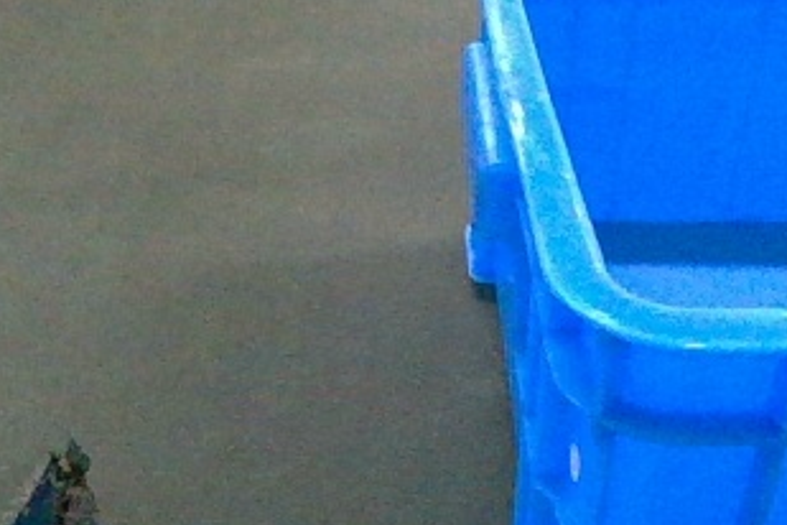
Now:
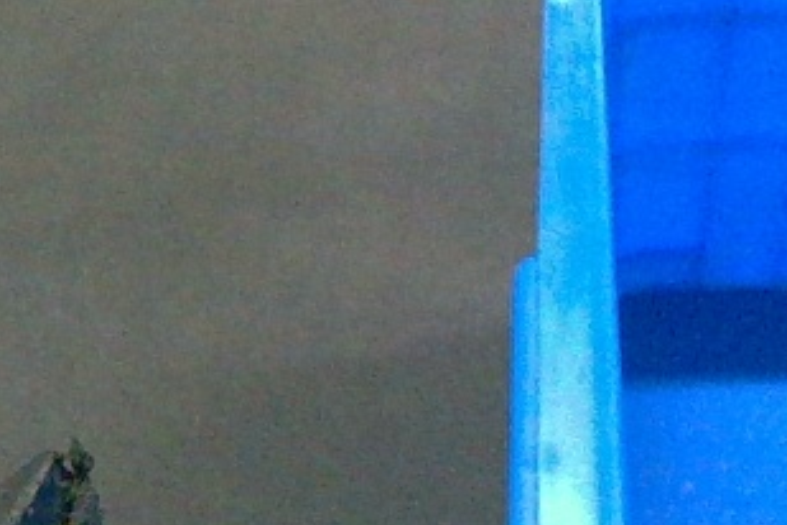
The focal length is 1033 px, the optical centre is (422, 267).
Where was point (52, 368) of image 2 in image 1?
[65, 263]
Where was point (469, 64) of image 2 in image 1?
[384, 123]
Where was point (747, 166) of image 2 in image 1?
[590, 108]
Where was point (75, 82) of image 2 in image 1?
[68, 119]
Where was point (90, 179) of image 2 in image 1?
[86, 169]
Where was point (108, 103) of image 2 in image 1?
[97, 131]
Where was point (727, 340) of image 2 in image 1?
hidden
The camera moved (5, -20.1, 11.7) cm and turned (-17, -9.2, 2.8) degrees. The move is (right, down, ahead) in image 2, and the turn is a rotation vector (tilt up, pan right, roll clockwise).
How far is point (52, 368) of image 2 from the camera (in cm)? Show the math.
Match in image 1: (65, 263)
Lens distortion: small
Corrected for the turn = (65, 263) rotated by (17, 9.2, -2.8) degrees = (225, -33)
Shift in y = -33 - 368 = -401 px
Pixels from centre = -33 - 267 = -300 px
Depth = (focal length * move down - pixels from centre * move ahead) / shift = (1033 * (-20.1) - (-300) * 11.7) / (-401) = (-20763.3 - (-3510)) / (-401) = -17253.3 / (-401) = 43.0 cm
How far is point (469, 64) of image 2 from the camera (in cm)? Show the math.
Match in image 1: (384, 123)
Lens distortion: small
Corrected for the turn = (384, 123) rotated by (17, 9.2, -2.8) degrees = (540, -218)
Shift in y = -218 - 64 = -282 px
Pixels from centre = -218 - 267 = -485 px
Depth = (focal length * move down - pixels from centre * move ahead) / shift = (1033 * (-20.1) - (-485) * 11.7) / (-282) = (-20763.3 - (-5674.5)) / (-282) = -15088.8 / (-282) = 53.5 cm
